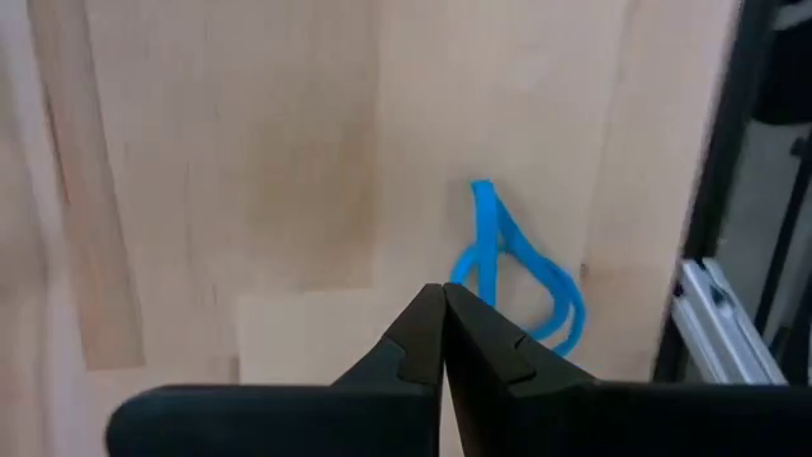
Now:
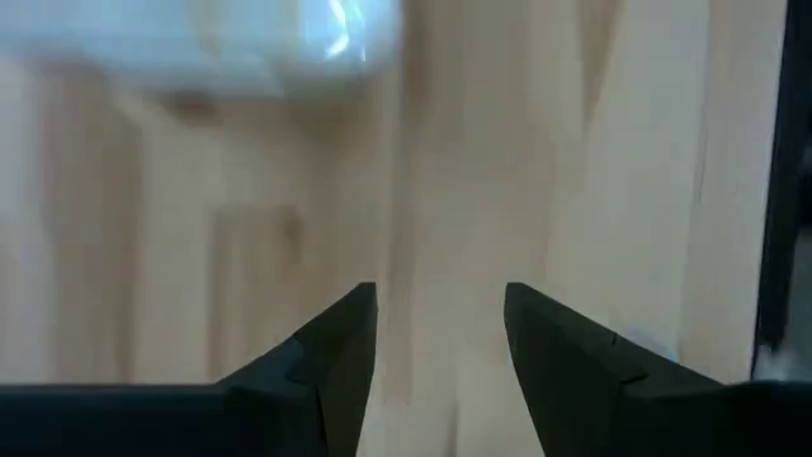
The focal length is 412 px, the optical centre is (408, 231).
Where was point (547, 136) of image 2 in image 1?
out of view
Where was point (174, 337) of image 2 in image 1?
out of view
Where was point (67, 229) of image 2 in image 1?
out of view
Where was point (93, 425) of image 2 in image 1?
on the gripper
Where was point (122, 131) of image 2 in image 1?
out of view
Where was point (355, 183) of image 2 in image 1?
out of view
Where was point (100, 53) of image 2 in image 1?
out of view
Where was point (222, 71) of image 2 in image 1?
out of view
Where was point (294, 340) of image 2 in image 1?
on the gripper
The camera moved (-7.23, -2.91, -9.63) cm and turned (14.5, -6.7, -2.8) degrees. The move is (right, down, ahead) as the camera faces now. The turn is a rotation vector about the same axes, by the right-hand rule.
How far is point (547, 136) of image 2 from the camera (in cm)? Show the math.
In image 1: out of view, so can't triangulate
Estimated depth ≈ 23.4 cm
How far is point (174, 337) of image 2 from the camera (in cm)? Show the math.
In image 1: out of view, so can't triangulate
Estimated depth ≈ 20.3 cm
